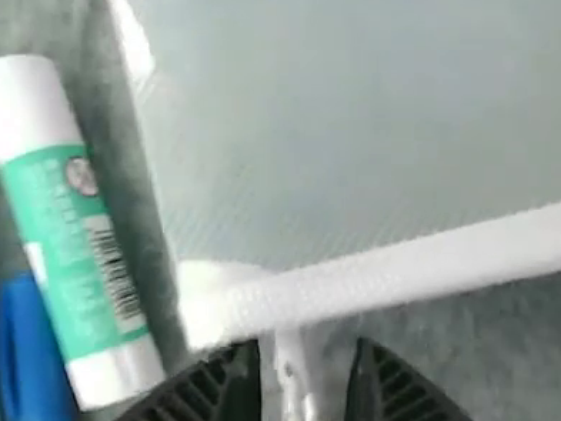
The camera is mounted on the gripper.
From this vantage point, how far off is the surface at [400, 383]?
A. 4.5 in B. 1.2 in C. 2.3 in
A
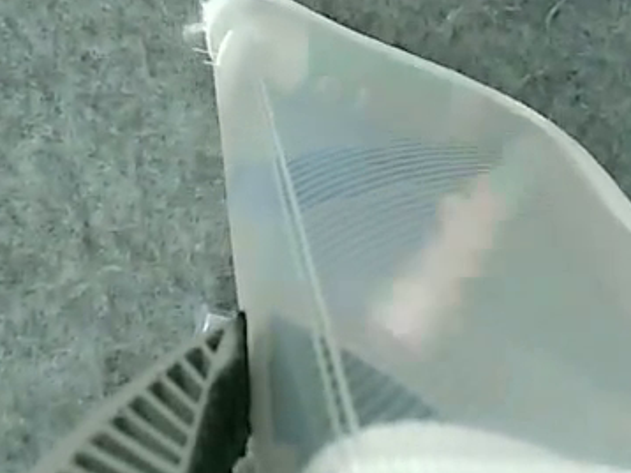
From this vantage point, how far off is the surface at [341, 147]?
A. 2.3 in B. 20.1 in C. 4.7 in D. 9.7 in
D
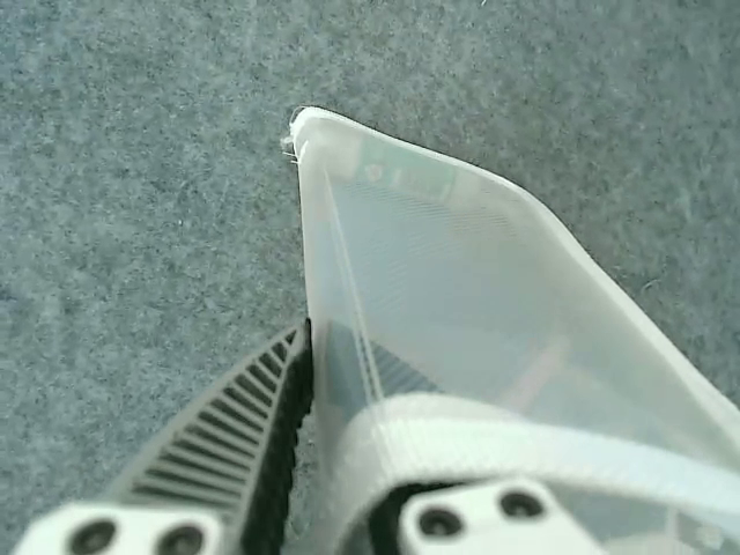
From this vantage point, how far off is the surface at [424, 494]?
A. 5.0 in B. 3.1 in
B
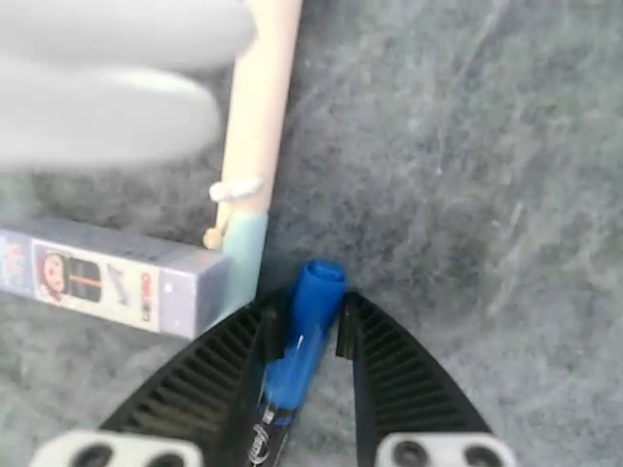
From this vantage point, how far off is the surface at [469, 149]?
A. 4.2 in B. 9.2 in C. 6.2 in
A
